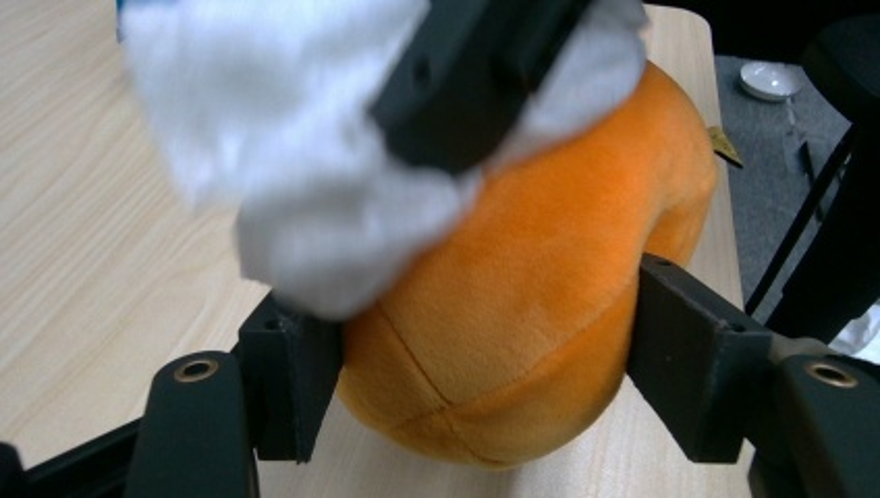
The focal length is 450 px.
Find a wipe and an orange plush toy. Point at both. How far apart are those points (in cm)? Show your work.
Wipe: at (289, 156), depth ~ 5.6 cm
Orange plush toy: at (540, 312), depth ~ 7.1 cm
Gap in the image plane ~ 4.1 cm
Depth gap = 7.1 - 5.6 = 1.5 cm
Straight-line distance = sqrt(gap in the image plane**2 + depth gap**2) = sqrt(4.1**2 + 1.5**2) = 4.4 cm
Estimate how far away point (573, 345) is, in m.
0.073
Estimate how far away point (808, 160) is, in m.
1.150
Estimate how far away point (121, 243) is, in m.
0.219
